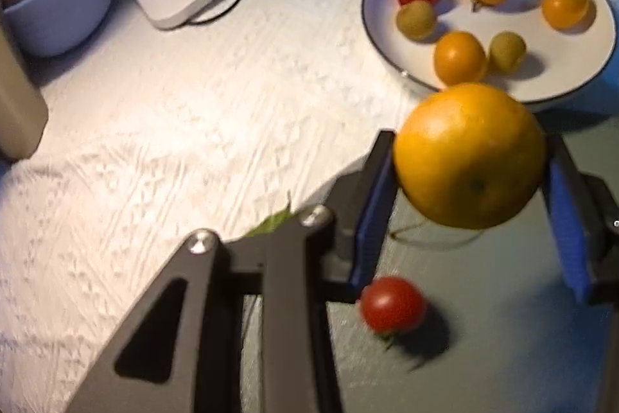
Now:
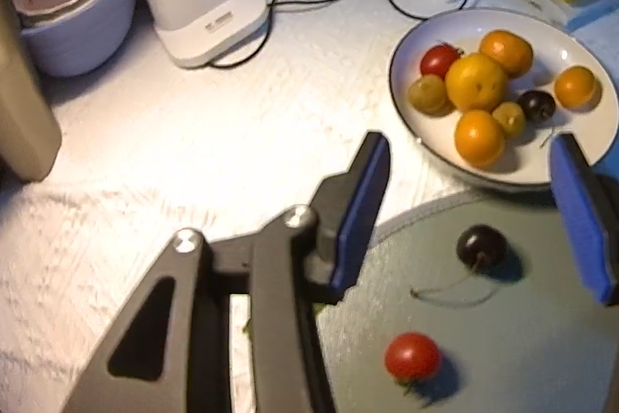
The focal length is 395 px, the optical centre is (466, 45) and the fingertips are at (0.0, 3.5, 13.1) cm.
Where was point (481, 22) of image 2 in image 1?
out of view
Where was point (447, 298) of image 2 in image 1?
[430, 240]
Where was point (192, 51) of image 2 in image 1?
[170, 11]
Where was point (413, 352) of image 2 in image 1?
[392, 299]
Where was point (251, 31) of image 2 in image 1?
out of view
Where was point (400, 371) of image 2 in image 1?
[379, 322]
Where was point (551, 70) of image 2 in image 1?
out of view
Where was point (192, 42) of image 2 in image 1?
[171, 3]
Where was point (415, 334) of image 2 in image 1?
[393, 278]
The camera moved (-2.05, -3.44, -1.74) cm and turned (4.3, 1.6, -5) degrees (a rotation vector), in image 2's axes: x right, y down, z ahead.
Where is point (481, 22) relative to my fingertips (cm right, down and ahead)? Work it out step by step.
Same point in image 1: out of view, so can't triangulate
Depth ~ 34.7 cm
Right of the camera = (x - centre x) * depth / focal length = (481 - 466) * 34.7 / 395 = 1.3 cm
Down from the camera = (y - centre y) * depth / focal length = (22 - 45) * 34.7 / 395 = -2.0 cm
Offset = (right, down, depth) - fingertips = (1.3, -2.0, 34.7) - (0.0, 3.5, 13.1) = (1.3, -5.5, 21.6) cm
Would closing now pinch that exact spot? no
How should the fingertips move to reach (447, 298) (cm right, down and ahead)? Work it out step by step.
Same point in image 1: (430, 240)
Lens distortion: large, but it mostly cancels out here
Without the rotation = (430, 240) rotated by (-4.3, -1.6, 5) degrees = (398, 275)
Shift in x = 398 - 447 = -49 px
Pixels from centre = 398 - 466 = -68 px
Depth = (focal length * move right - pixels from centre * move ahead) / shift = (395 * (-2.05) - (-68) * (-1.74)) / (-49) = (-809.75 - 118.32) / (-49) = -928.07 / (-49) = 18.9 cm
Right of the camera ~ -1.1 cm
Down from the camera ~ 14.3 cm
Offset = (right, down, depth) - fingertips = (-1.1, 14.3, 18.9) - (0.0, 3.5, 13.1) = (-1.1, 10.8, 5.8) cm
Would closing now pinch that exact spot? no
